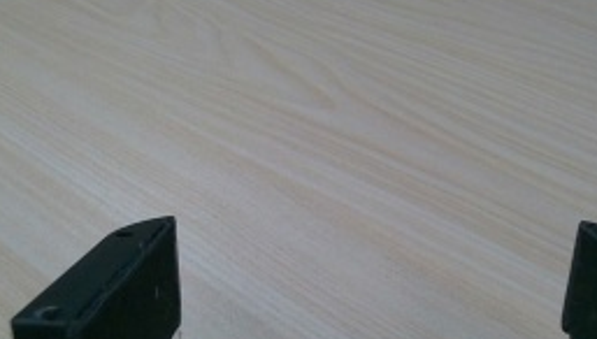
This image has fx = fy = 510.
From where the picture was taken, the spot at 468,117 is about 234mm away.
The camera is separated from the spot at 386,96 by 240mm.
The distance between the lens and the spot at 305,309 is 154mm.
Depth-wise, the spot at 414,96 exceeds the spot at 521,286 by 76mm.
